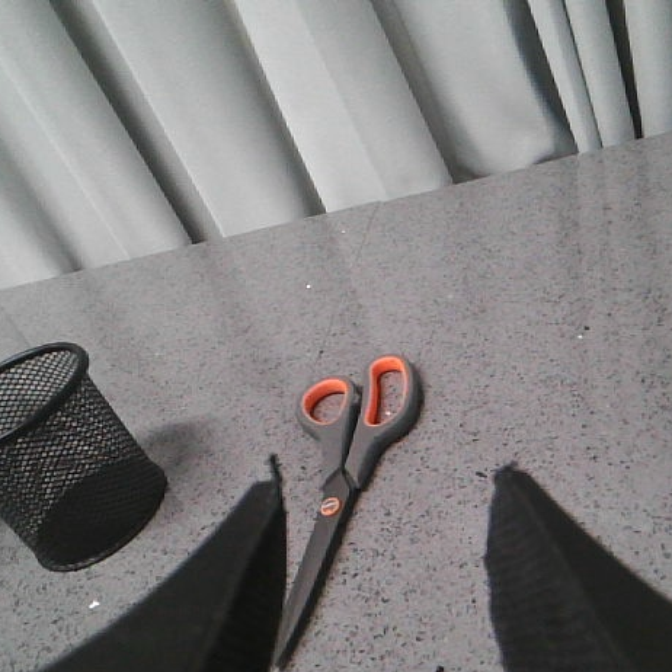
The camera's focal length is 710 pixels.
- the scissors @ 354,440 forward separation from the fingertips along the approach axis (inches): 9.9
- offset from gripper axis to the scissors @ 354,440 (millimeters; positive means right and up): [-17, -123]
